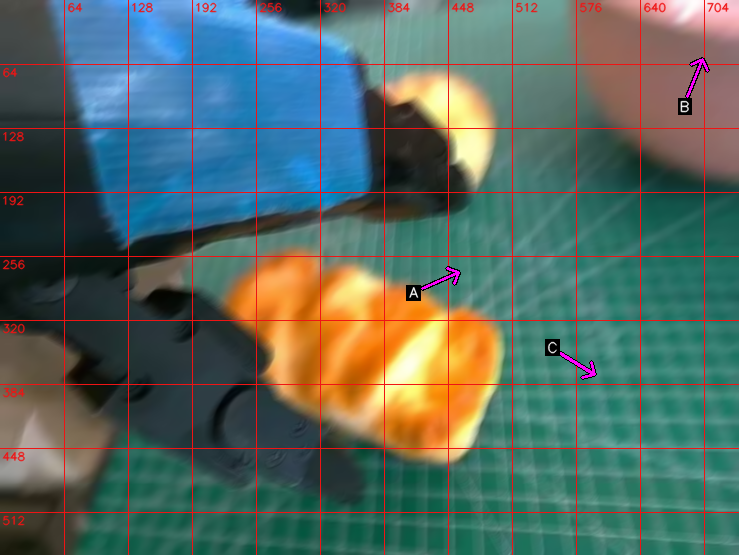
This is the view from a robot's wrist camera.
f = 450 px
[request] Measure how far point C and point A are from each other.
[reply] about 7.4cm
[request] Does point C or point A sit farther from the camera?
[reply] point A
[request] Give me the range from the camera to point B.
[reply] about 15.7cm
